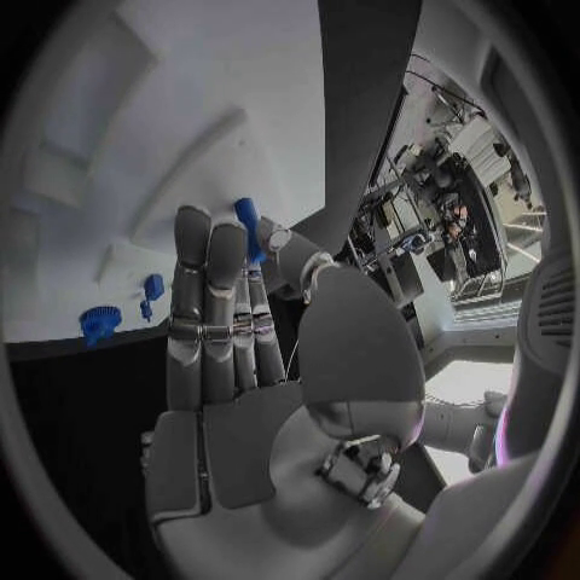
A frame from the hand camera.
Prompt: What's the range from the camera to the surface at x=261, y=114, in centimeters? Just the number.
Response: 7.5

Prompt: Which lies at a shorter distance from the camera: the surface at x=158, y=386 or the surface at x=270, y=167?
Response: surface at x=270, y=167

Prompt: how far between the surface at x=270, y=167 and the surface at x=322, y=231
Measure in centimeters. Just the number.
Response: 21.6

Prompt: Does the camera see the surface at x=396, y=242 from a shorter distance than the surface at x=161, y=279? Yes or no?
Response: no

